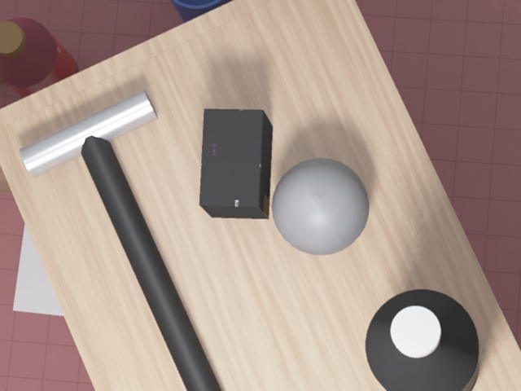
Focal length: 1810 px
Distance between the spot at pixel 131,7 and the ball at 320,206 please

0.54 m

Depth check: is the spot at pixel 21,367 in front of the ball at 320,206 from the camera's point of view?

Nope

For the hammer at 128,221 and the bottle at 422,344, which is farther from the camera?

The hammer

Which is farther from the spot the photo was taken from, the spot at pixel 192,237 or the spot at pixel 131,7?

The spot at pixel 131,7

